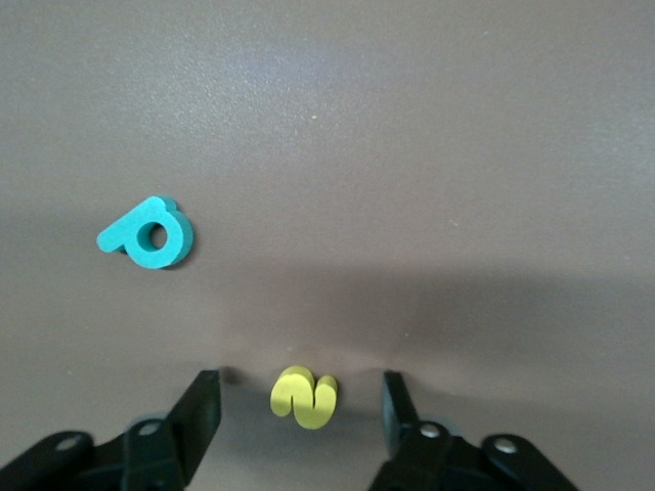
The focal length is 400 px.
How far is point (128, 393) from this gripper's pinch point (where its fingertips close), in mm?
74

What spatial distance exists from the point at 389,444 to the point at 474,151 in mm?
108

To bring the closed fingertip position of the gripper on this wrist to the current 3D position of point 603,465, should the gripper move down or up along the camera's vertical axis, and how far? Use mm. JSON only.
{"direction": "down", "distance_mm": 25}

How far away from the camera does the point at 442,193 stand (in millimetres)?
145

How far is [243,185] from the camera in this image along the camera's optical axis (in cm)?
15.0

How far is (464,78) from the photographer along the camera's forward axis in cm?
13.9

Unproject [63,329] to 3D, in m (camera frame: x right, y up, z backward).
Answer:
(-0.111, -0.035, -0.164)

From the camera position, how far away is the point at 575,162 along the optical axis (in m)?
0.14

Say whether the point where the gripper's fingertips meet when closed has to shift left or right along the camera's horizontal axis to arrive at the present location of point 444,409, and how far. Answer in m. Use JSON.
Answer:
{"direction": "right", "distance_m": 0.056}

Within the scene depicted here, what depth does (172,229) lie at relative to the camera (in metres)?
0.15

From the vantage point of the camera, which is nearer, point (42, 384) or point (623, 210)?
point (623, 210)

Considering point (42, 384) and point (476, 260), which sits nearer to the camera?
point (476, 260)

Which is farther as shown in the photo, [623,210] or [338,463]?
[338,463]

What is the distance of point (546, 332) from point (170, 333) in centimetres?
14.6

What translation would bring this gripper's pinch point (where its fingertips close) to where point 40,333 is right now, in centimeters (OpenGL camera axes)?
(-11.1, 2.3, -0.1)

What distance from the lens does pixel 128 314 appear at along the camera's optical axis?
6.32 inches

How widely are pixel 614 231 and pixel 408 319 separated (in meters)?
0.08

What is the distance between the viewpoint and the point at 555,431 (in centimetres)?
15.1

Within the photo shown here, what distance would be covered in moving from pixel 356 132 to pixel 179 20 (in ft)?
0.26

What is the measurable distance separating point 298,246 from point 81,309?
9.5cm

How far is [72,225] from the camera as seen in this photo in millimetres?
158

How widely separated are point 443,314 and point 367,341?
0.03 metres

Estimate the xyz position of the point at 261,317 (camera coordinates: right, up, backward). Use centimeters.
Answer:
(-2.7, -2.8, -15.6)

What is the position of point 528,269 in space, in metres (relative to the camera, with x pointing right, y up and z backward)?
(0.073, -0.008, -0.145)

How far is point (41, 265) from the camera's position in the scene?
0.528ft
